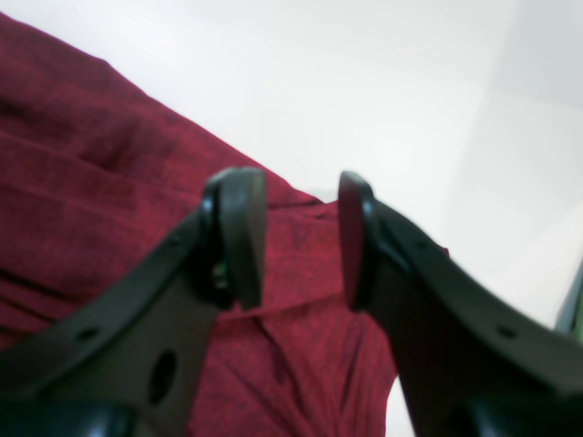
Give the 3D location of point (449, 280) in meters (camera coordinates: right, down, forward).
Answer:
(0.032, 0.013, 0.067)

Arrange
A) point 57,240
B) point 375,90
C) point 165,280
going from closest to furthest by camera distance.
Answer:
point 165,280, point 57,240, point 375,90

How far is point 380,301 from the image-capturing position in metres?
0.09

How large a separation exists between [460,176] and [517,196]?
5.8cm

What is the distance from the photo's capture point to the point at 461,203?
0.25 m

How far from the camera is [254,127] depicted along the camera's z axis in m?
0.21

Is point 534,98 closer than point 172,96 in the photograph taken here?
No

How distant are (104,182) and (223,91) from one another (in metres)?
0.09

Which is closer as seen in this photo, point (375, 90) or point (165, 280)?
point (165, 280)

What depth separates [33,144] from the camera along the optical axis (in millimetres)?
168

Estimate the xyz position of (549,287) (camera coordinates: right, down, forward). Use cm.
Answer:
(21.1, 5.7, 26.4)

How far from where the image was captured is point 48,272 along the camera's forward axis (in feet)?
0.54

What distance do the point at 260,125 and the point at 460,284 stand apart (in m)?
0.17

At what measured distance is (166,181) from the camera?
0.19 meters

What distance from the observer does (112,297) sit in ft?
0.22

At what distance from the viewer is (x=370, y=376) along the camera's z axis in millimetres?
213

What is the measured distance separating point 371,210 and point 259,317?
12.9 cm

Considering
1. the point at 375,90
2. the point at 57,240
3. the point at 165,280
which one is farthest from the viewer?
the point at 375,90

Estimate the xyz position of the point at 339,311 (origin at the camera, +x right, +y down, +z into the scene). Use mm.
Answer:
(30, 59, 211)

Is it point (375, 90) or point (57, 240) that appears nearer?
point (57, 240)

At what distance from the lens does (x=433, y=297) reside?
64 mm

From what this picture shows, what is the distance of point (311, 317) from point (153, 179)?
0.12m

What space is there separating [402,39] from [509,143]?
0.12 metres
